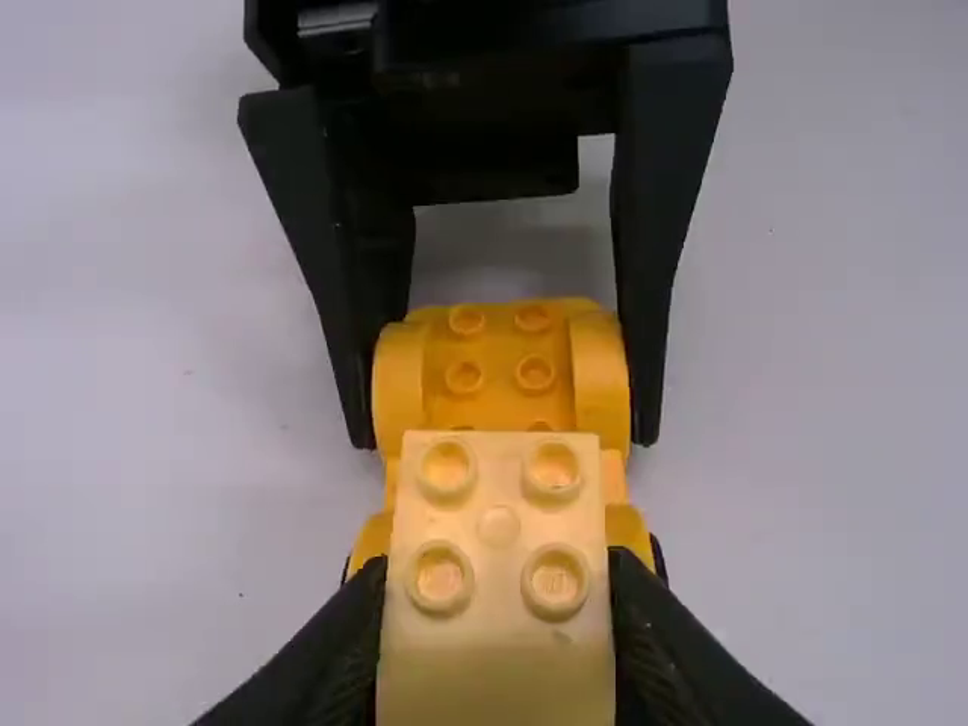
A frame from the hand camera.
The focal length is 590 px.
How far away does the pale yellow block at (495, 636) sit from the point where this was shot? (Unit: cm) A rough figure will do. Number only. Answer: 8
